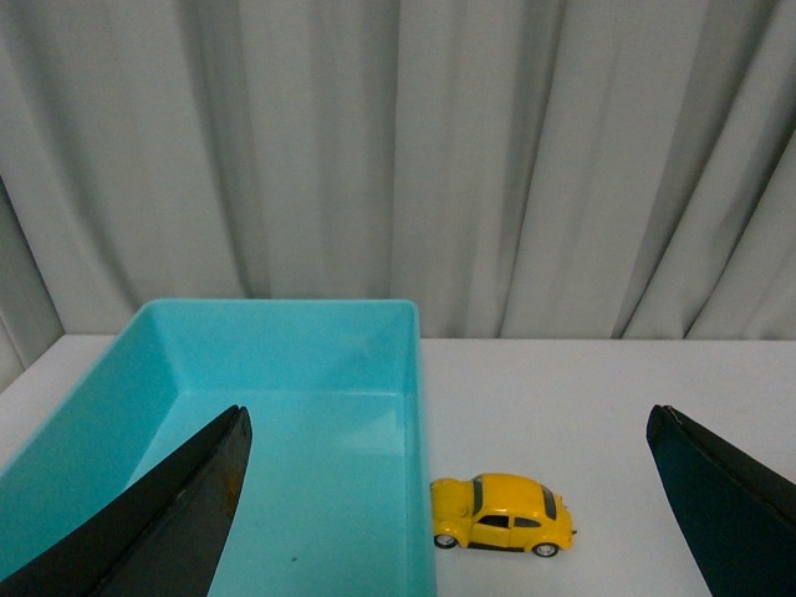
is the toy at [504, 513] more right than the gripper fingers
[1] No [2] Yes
2
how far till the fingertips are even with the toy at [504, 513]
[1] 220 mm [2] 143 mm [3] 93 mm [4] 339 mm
2
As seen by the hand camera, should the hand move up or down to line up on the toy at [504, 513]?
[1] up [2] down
2
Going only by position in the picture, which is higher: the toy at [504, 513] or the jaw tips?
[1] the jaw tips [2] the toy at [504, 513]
1
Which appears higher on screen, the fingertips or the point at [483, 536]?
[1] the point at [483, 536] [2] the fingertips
2
